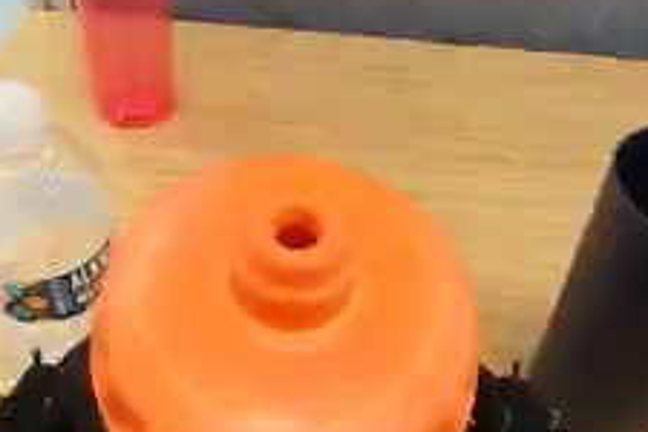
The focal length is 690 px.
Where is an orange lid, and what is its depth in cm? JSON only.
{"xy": [283, 364], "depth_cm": 10.4}
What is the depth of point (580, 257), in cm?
30.6
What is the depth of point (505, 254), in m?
0.465
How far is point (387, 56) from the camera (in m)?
0.641
